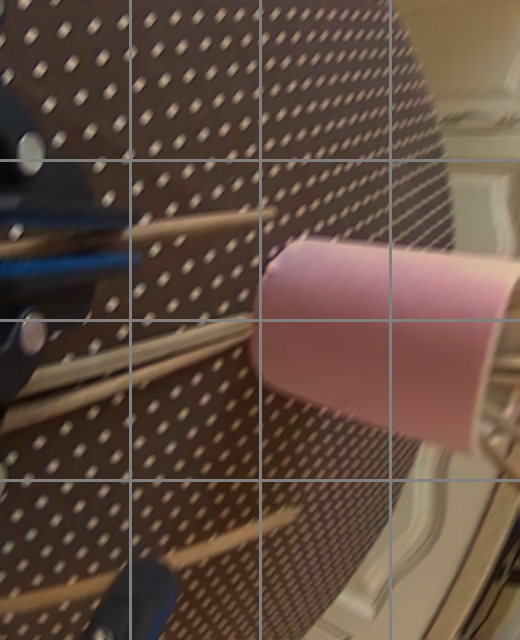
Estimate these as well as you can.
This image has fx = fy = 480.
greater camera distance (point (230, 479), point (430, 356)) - point (230, 479)
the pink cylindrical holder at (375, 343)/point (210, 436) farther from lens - point (210, 436)
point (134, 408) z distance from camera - 18.4 cm
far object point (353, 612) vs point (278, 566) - point (353, 612)
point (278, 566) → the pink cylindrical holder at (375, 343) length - 19.8 cm
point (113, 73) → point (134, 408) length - 12.7 cm
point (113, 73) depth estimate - 14.3 cm
